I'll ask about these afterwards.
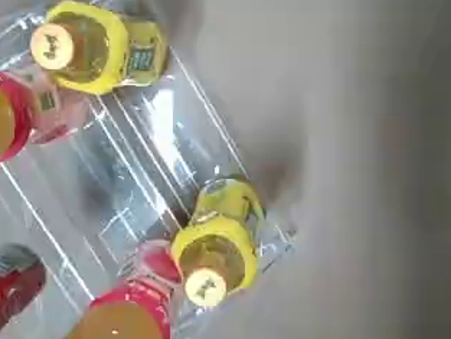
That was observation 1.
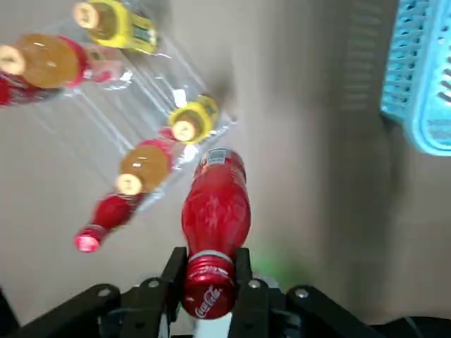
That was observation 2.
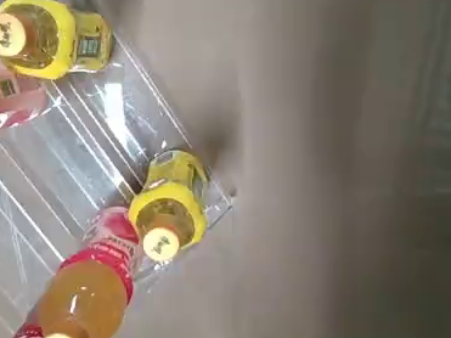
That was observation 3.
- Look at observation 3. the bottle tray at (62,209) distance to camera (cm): 58.2
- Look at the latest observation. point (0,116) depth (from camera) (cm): 37.5
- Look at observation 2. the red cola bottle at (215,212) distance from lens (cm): 16.0
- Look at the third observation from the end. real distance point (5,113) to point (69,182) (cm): 24.9
